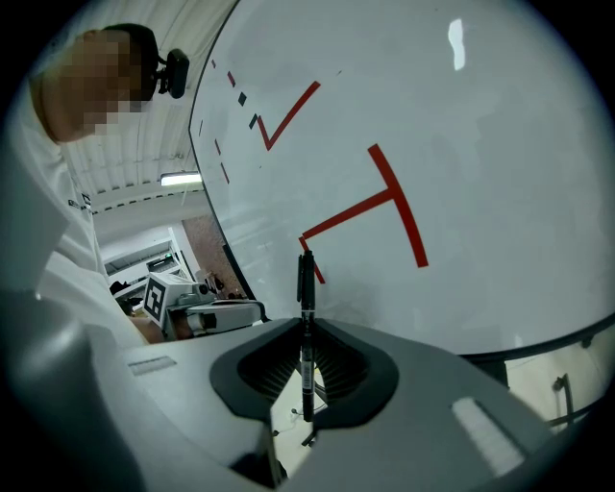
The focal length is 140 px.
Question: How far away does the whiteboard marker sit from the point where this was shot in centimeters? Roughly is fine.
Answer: 11 cm

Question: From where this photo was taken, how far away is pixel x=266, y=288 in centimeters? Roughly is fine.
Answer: 38 cm

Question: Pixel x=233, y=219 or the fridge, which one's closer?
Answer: no fridge in view

